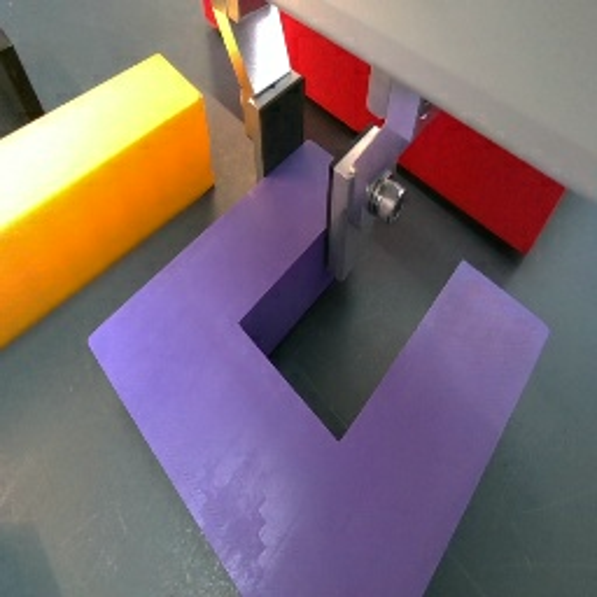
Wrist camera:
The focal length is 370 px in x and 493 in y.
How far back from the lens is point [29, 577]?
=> Approximately 10.9 centimeters
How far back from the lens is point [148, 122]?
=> Approximately 14.6 centimeters
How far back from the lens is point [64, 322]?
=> Approximately 14.8 centimeters
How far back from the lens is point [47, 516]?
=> Approximately 11.6 centimeters
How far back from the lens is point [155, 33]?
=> Approximately 25.2 centimeters
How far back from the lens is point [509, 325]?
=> Approximately 12.1 centimeters
